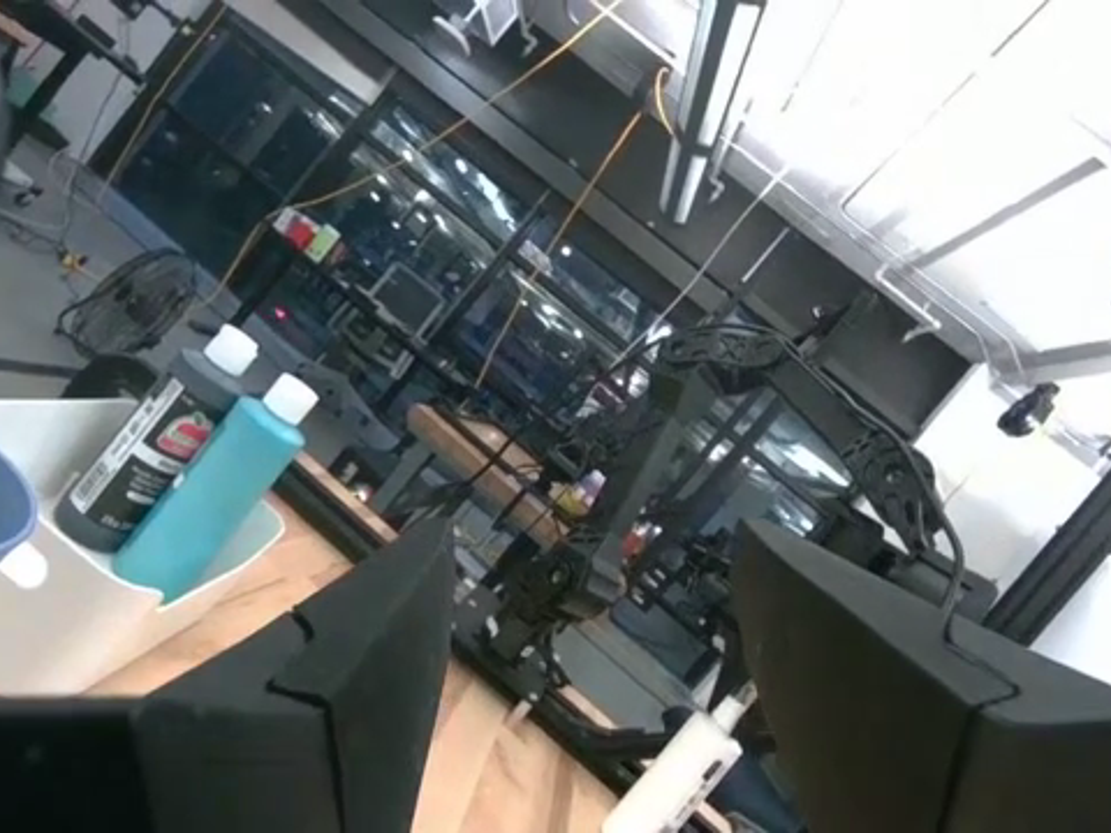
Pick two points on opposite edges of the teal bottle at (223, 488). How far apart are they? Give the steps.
Physical span ≈ 4.8 cm
Endpoints: (189, 463), (252, 510)
Span in the image = √((252 - 189)² + (510 - 463)²) = 79 px
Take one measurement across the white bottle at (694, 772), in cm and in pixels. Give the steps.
Physical span ≈ 5.1 cm
Endpoints: (665, 748), (712, 788)
Span in the image = √((712 - 665)² + (788 - 748)²) = 62 px
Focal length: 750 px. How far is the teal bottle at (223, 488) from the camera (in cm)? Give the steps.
Depth = focal length × physical span / span in the image = 750 × 4.8 / 79 = 45.6 cm
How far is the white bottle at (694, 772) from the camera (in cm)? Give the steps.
Depth = focal length × physical span / span in the image = 750 × 5.1 / 62 = 61.7 cm
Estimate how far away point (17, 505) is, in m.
0.251
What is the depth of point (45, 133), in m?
4.014
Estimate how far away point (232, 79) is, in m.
4.572
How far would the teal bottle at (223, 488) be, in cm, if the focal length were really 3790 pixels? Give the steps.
Depth = focal length × physical span / span in the image = 3790 × 4.8 / 79 = 230.3 cm
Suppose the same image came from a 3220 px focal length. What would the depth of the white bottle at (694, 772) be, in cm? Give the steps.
Depth = focal length × physical span / span in the image = 3220 × 5.1 / 62 = 264.9 cm
